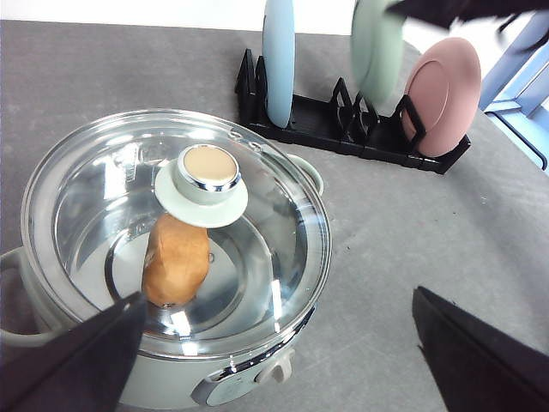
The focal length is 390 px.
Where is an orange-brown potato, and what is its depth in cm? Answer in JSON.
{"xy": [177, 249], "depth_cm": 33.5}
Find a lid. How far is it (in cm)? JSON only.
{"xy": [92, 208], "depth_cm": 35.8}
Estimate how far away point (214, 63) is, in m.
0.73
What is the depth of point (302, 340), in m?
0.44
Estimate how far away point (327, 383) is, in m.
0.42
